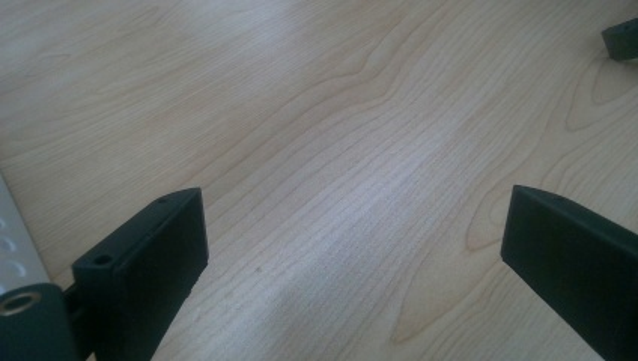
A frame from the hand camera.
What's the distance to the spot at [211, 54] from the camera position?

22.8 cm.

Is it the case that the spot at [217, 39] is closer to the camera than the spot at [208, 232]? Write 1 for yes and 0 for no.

0

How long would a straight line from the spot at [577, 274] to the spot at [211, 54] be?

23.2 cm.

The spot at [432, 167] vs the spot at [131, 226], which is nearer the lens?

The spot at [131, 226].

